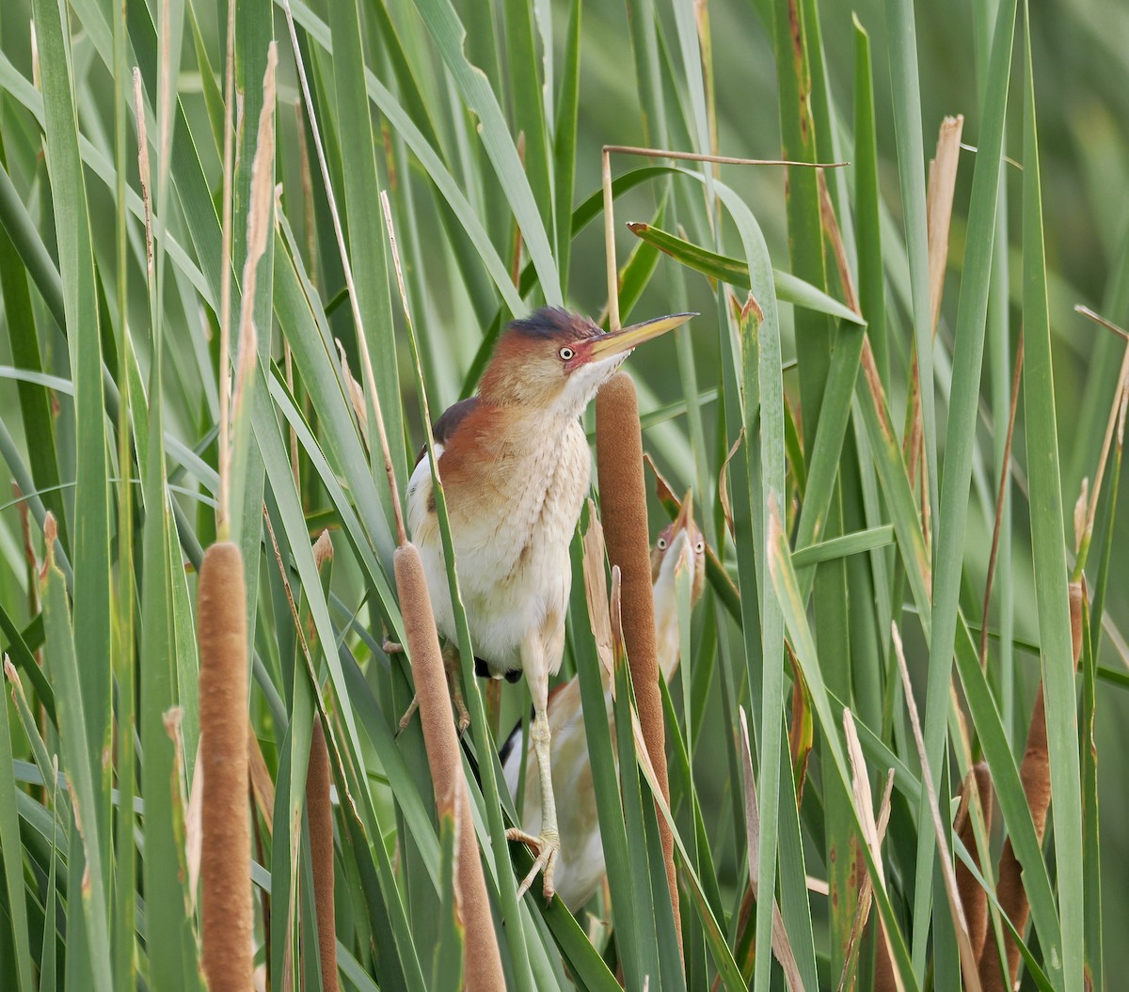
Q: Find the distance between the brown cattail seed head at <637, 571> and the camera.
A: 69.9 cm
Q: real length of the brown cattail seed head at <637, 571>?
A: 21.0 cm
